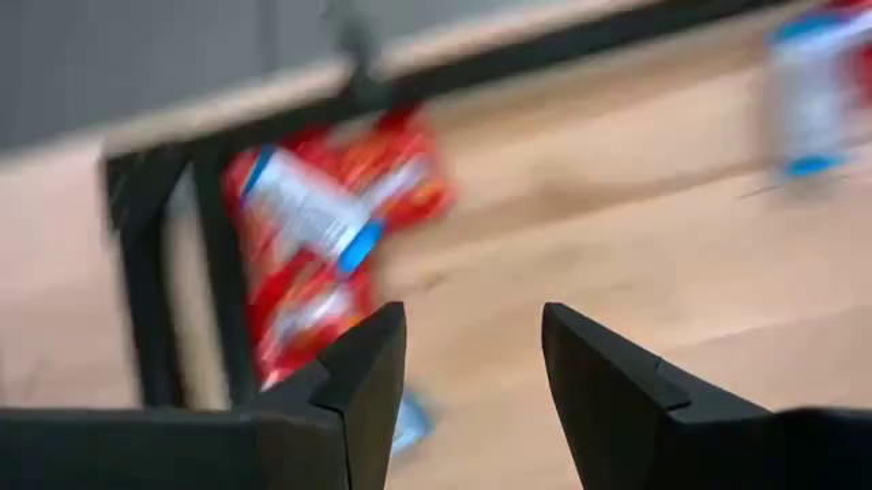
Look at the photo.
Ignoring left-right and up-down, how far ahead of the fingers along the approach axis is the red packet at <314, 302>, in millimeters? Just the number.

142

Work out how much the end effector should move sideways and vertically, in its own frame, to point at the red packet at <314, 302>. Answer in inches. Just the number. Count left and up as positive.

[3.4, -2.6]

